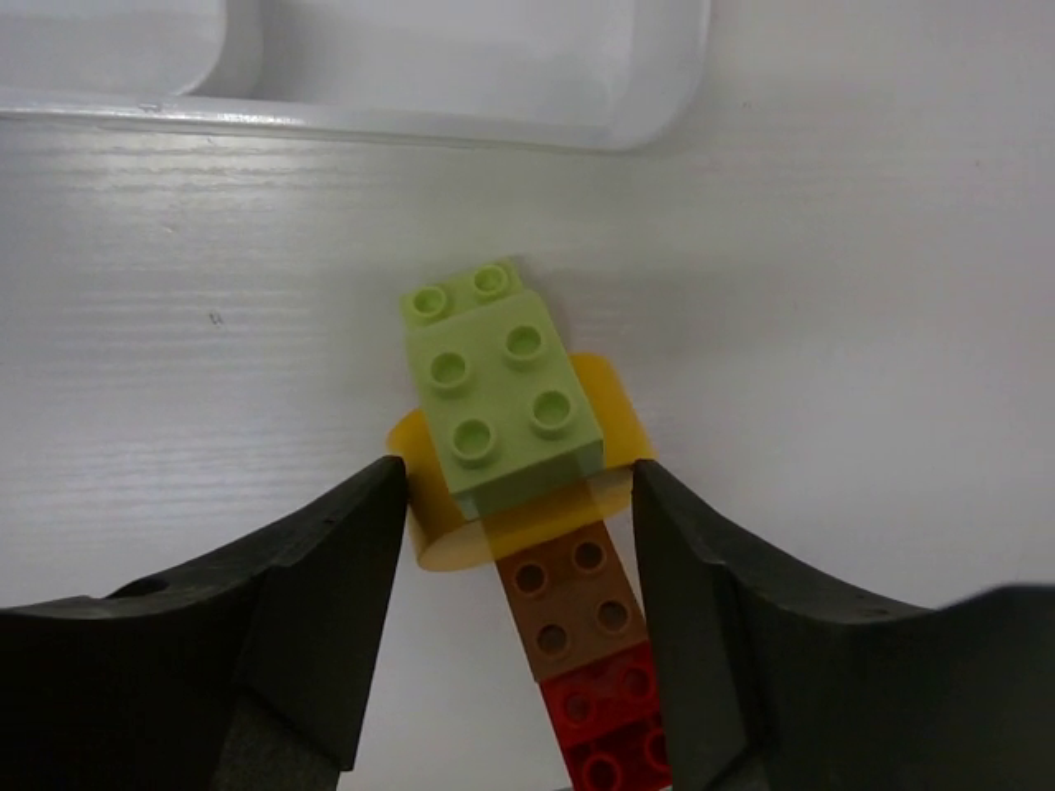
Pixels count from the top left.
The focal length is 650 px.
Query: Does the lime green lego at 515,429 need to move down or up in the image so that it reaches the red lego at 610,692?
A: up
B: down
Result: B
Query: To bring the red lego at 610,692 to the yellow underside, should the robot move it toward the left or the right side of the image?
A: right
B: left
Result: B
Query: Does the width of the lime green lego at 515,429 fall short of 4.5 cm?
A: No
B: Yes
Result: B
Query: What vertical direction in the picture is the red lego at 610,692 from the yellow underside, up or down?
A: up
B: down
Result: B
